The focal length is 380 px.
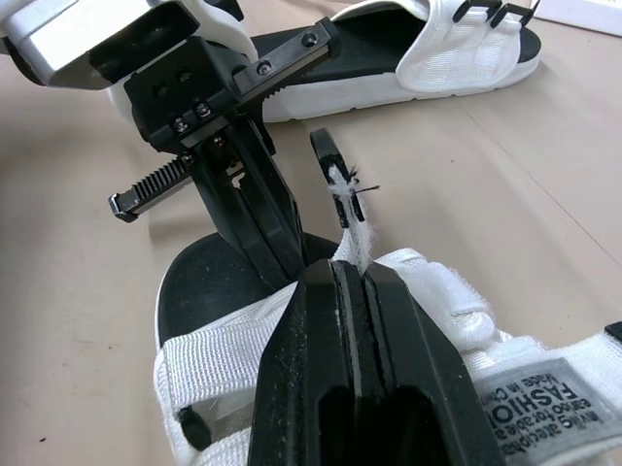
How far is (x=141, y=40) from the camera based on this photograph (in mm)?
106

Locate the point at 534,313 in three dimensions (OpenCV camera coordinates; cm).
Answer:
(10.4, 3.6, 17.5)

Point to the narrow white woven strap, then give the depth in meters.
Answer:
[352,228], 0.098 meters

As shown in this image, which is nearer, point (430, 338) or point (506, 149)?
point (430, 338)

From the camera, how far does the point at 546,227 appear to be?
210mm

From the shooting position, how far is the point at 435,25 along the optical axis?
23.1cm

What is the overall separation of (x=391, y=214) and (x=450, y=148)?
0.08 metres

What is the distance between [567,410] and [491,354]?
0.060 ft

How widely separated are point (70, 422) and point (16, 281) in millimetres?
74

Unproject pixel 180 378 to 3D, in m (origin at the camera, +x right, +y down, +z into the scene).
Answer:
(-0.029, 0.032, 0.086)

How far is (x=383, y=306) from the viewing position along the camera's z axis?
6.9 centimetres

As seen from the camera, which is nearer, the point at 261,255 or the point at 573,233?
the point at 261,255

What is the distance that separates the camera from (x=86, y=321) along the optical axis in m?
0.16

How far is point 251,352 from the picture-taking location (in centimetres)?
8.9

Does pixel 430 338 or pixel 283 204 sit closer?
pixel 430 338

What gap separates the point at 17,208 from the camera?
0.19 m

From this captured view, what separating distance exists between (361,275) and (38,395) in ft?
0.44

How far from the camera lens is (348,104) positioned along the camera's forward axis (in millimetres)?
252
